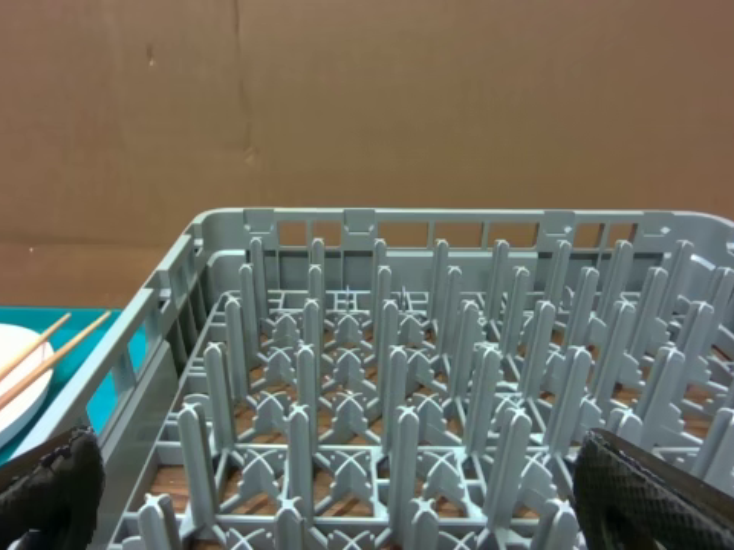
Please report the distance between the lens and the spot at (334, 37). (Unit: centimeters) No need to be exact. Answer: around 52 cm
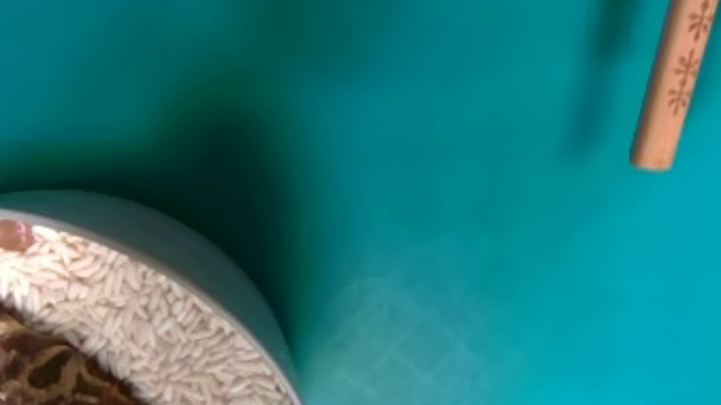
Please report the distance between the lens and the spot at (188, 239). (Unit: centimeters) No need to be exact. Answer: around 14 cm
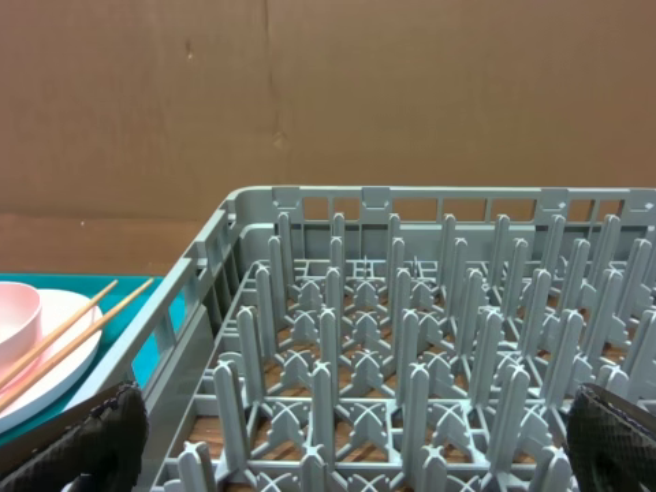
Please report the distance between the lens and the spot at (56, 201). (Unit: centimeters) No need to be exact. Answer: around 68 cm
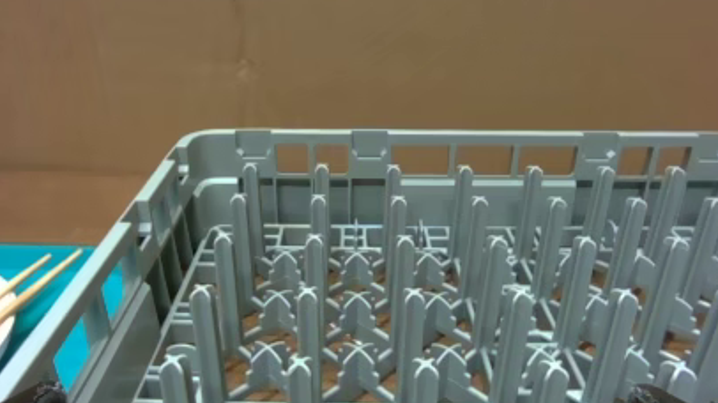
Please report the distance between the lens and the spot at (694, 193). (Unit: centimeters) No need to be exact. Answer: around 49 cm
